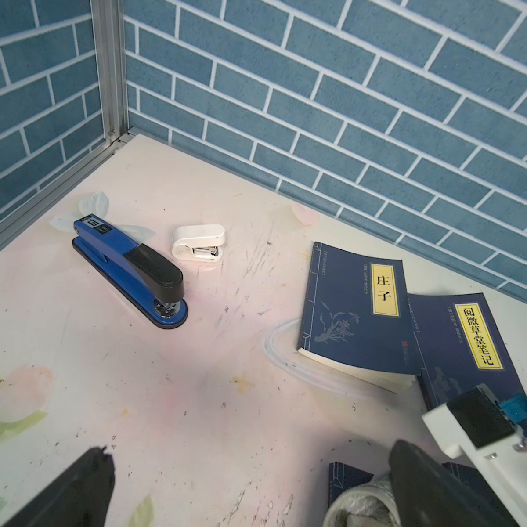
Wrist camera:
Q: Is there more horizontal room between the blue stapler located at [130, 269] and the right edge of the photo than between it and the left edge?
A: Yes
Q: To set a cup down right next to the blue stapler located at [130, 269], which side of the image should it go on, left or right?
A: Left
